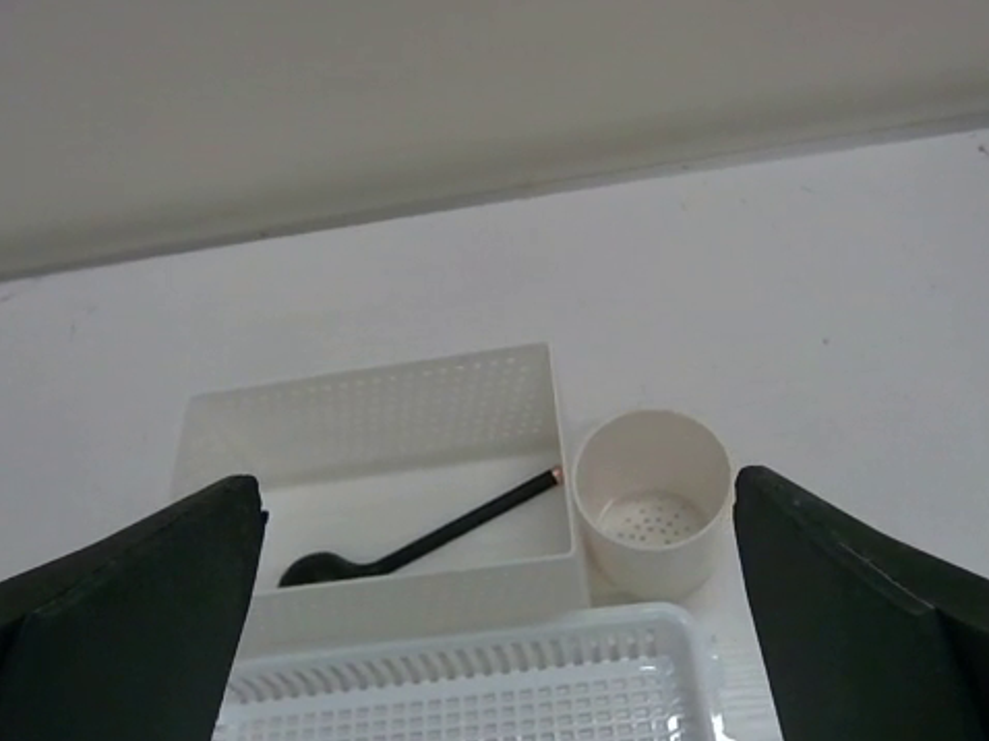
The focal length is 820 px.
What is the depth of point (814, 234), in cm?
56.6
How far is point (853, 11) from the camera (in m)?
0.551
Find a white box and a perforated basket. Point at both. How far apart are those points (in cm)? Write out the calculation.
White box: pixel (367, 458), depth: about 49.8 cm
Perforated basket: pixel (559, 739), depth: about 40.3 cm
Difference in the image plane: about 17.3 cm
Depth difference = 49.8 - 40.3 = 9.5 cm
Total distance = sqrt(difference in the image plane^2 + depth difference^2) = sqrt(17.3^2 + 9.5^2) = 19.7 cm
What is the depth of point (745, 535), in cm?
14.2
